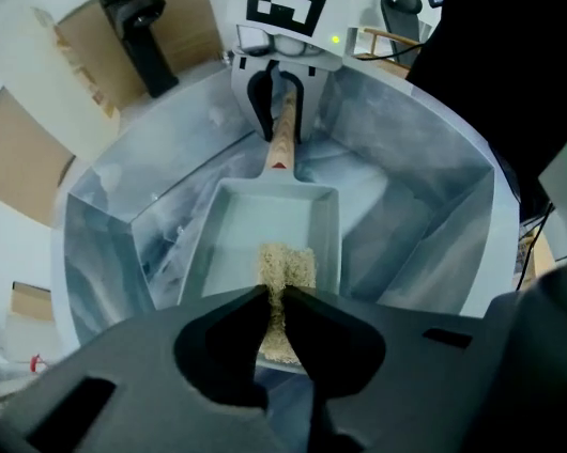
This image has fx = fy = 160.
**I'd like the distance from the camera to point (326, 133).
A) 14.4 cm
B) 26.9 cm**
B) 26.9 cm

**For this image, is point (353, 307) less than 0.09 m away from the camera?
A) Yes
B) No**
A) Yes

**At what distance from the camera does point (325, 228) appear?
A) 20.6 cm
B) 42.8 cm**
A) 20.6 cm

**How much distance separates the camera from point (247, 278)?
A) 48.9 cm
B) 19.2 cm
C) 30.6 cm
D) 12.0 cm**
B) 19.2 cm

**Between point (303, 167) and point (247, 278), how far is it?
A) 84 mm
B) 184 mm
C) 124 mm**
B) 184 mm

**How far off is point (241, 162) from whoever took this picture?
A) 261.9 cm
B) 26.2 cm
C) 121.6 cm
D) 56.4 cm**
B) 26.2 cm

